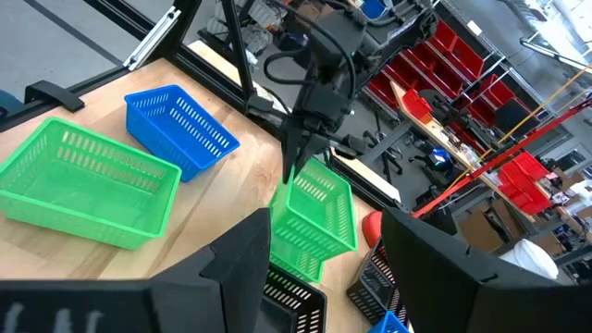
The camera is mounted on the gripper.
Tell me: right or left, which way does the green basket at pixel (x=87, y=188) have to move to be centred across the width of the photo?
Right
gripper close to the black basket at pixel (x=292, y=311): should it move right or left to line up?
Left
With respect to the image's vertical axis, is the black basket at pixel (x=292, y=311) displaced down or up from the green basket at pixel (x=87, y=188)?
Down
